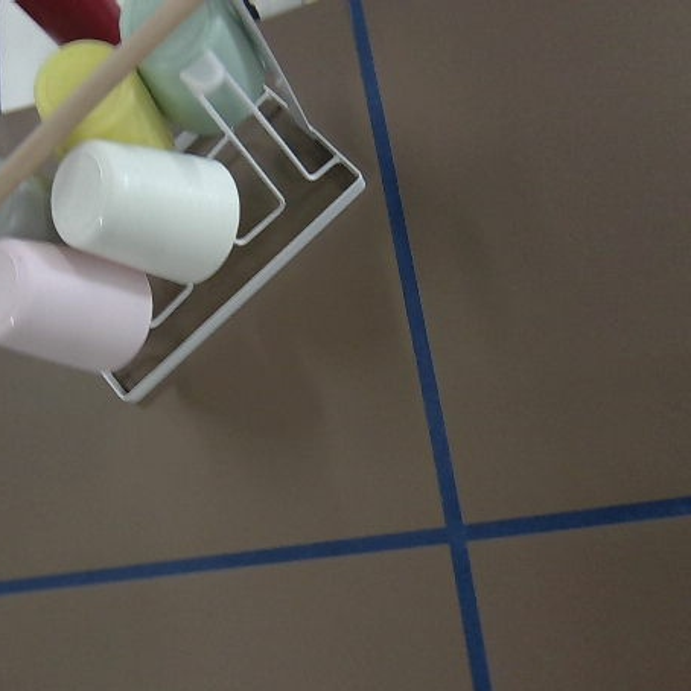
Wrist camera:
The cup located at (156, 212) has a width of 6.3 centimeters.
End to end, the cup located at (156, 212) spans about 10.1 centimeters.
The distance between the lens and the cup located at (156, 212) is 37.1 centimeters.
